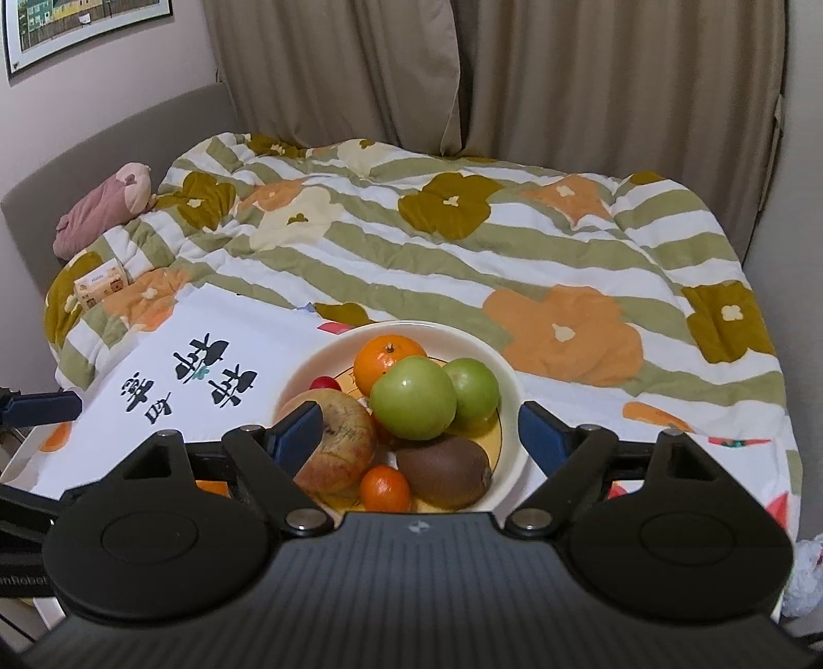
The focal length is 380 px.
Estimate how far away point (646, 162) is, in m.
0.997
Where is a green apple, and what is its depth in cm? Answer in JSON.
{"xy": [412, 400], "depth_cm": 23.4}
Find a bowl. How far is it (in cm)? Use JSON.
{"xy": [444, 342], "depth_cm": 33.8}
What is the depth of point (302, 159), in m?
1.380
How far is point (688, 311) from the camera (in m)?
0.601
